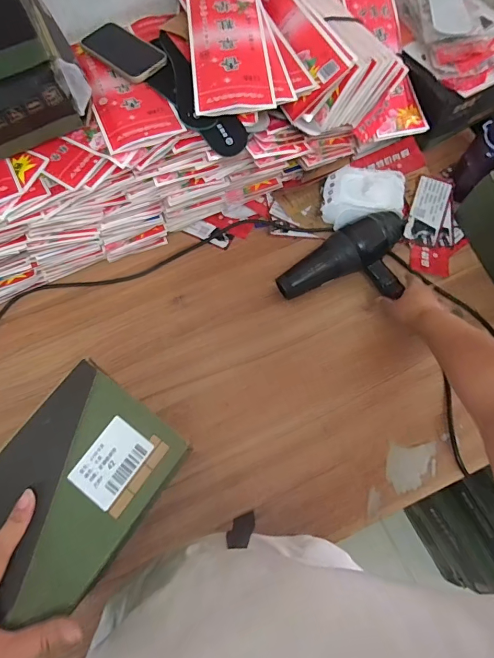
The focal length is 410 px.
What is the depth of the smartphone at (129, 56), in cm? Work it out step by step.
Edges: (91, 33), (157, 72)
Physical size across the line of sight ≈ 12.7 cm
Size in the image = √((157 − 91)² + (72 − 33)²) = 77 px
Distance = focal length × physical size / size in the image = 410 × 12.7 / 77 = 67.6 cm
